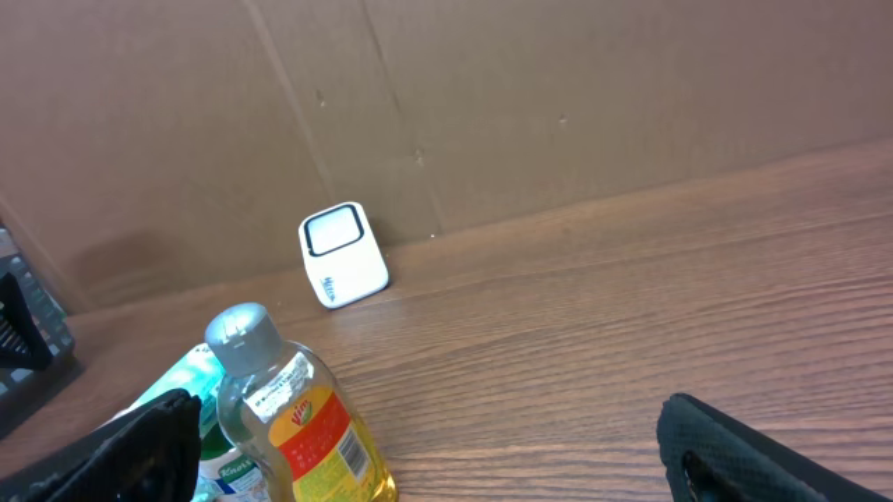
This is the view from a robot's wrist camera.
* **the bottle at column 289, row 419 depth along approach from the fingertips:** 0.098m
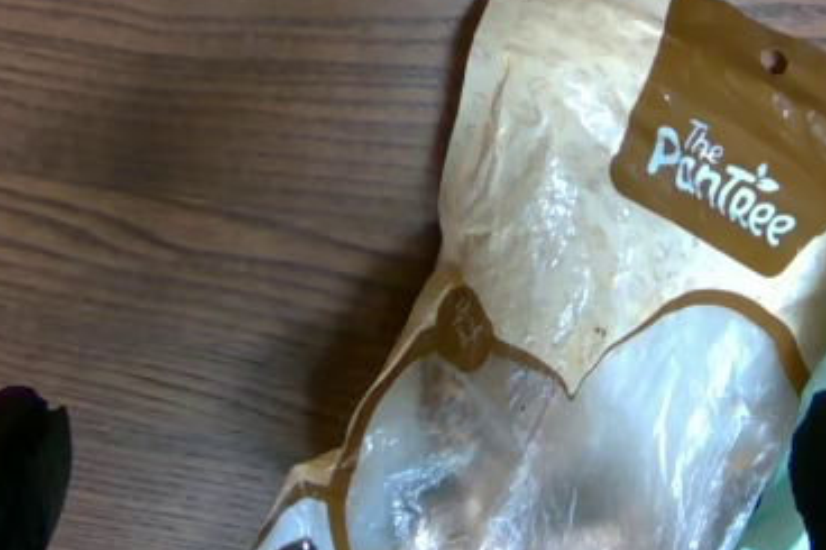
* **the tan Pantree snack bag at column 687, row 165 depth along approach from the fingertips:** 0.094m
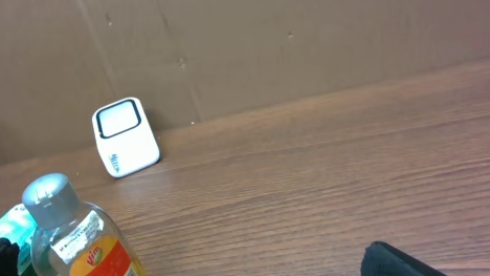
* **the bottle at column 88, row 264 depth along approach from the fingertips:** 0.098m
